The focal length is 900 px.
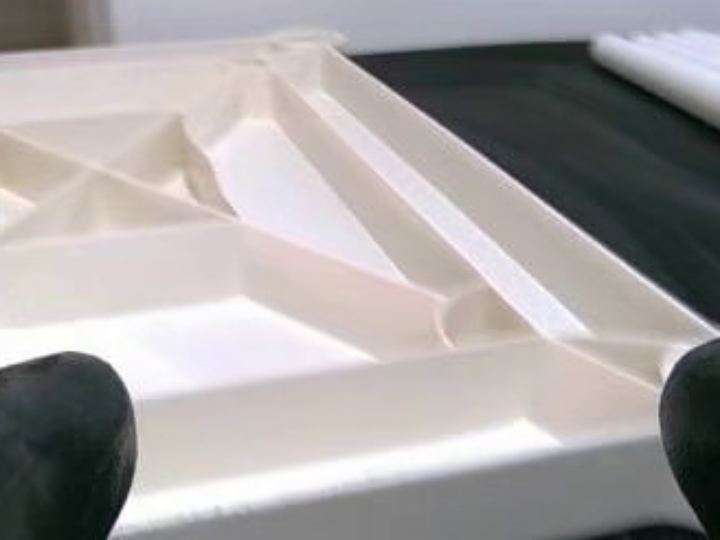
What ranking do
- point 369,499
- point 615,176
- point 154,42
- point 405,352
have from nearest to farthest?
point 369,499 → point 405,352 → point 615,176 → point 154,42

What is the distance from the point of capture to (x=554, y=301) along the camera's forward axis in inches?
12.14

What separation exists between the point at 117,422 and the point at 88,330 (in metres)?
0.238

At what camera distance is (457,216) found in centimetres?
38.6

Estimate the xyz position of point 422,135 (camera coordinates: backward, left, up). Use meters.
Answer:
(-0.459, -0.032, 0.069)

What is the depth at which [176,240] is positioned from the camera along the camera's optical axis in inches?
13.42

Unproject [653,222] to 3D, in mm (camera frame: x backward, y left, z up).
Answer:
(-418, -136, 22)

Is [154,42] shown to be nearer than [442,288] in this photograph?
No

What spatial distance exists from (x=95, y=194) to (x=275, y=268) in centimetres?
10.9

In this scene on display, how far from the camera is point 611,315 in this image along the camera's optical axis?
0.925 ft

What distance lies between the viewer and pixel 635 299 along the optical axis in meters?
0.276

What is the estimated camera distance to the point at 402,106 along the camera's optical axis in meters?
0.491

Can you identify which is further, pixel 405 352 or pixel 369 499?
pixel 405 352

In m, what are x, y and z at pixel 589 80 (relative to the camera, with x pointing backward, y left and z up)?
(-0.696, -0.176, 0.145)

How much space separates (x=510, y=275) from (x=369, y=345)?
0.063 meters

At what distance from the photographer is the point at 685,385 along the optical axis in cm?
9.5

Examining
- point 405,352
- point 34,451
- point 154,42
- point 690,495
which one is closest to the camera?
point 34,451

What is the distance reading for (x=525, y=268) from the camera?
0.333 m

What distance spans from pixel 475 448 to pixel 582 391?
1.29 inches

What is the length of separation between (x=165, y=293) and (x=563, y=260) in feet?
0.484

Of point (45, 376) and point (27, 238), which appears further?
point (27, 238)

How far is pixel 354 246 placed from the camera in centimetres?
37.4
